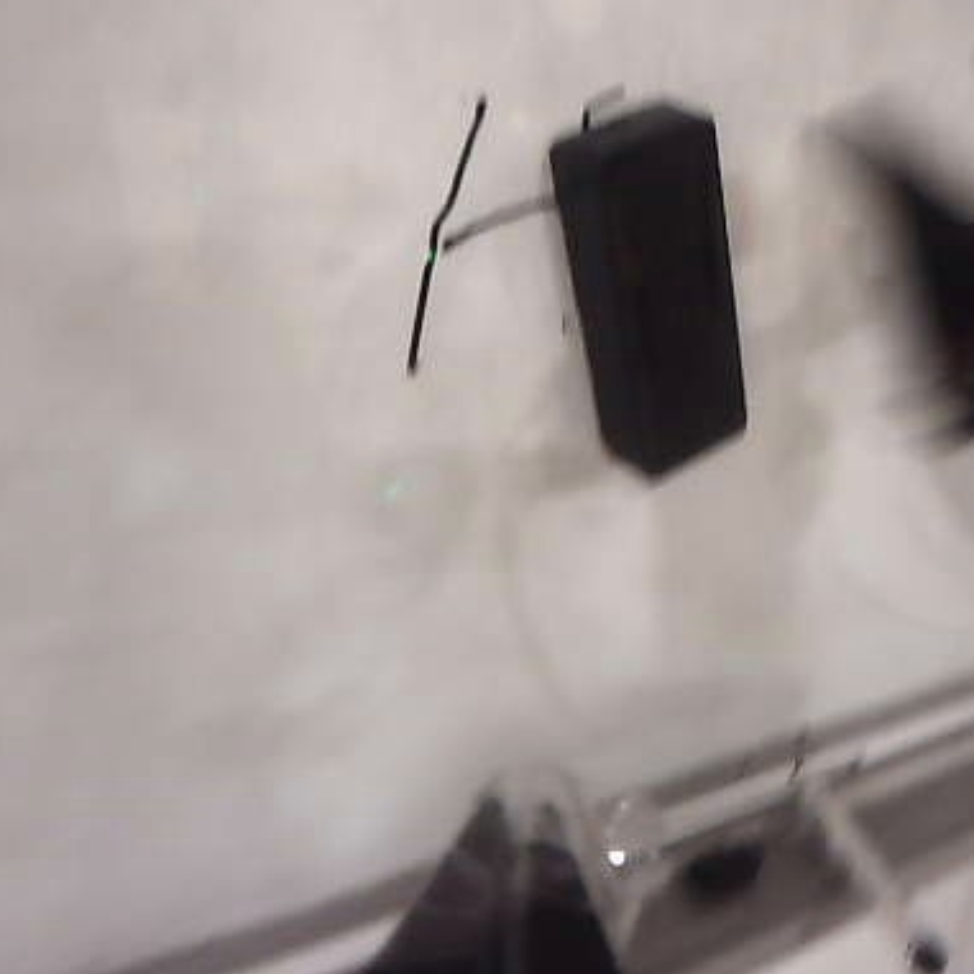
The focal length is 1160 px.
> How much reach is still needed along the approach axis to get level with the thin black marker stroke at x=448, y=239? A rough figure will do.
Close to 27cm.
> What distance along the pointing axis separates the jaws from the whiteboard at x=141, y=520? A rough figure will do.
21cm in the pointing direction.
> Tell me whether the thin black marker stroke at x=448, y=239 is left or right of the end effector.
Easy: left.
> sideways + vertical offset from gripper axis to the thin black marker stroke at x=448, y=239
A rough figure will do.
The gripper should go 5cm to the left and 6cm down.
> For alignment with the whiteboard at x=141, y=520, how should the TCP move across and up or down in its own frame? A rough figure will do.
In the tool frame, pointing the fingers straight at the whiteboard at x=141, y=520 calls for a shift of 13cm to the left and 12cm down.
